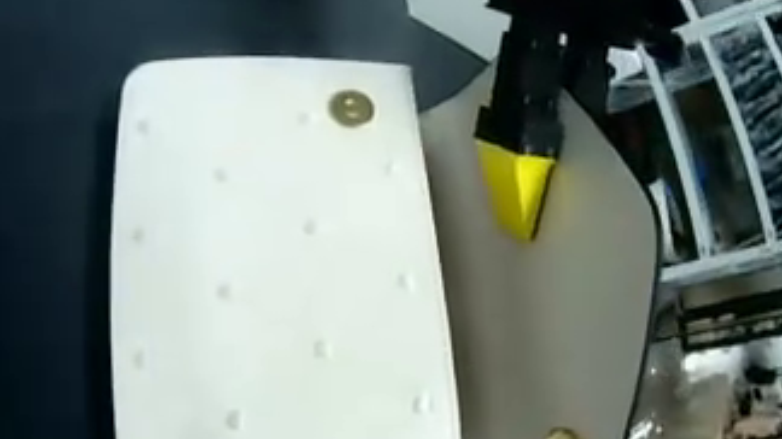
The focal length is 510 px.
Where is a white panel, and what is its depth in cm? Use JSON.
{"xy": [261, 309], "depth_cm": 18.9}
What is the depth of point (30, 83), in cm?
19.5
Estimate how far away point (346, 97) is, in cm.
21.8
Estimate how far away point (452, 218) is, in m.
0.233
